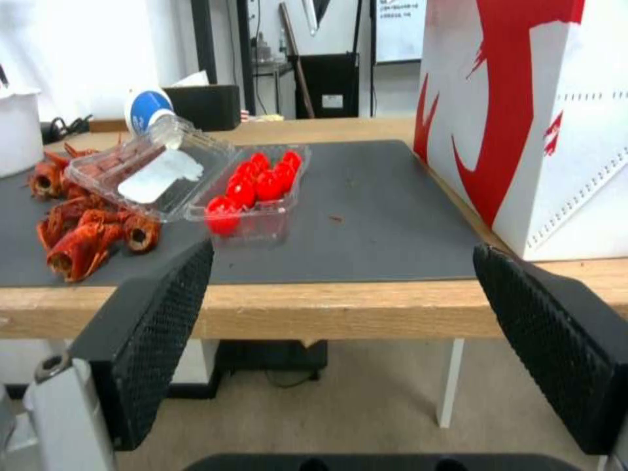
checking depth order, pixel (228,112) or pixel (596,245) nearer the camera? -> pixel (596,245)
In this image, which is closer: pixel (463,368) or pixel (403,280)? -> pixel (403,280)
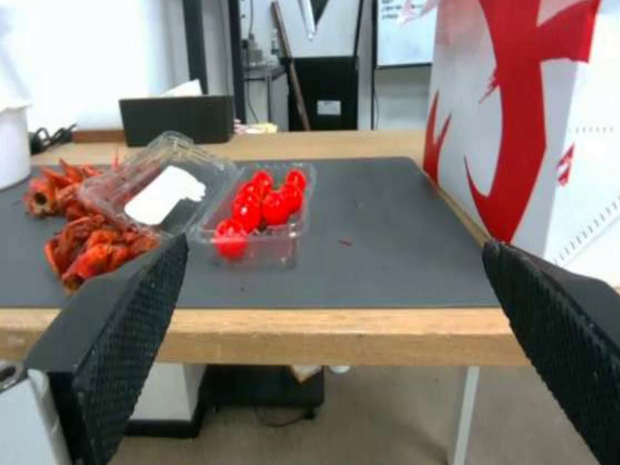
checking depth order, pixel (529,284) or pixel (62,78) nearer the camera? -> pixel (529,284)
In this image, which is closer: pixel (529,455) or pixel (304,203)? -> pixel (304,203)
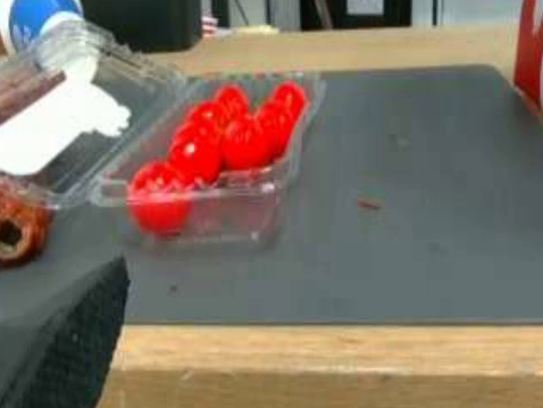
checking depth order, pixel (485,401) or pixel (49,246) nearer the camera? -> pixel (485,401)
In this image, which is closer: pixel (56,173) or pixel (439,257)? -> pixel (439,257)
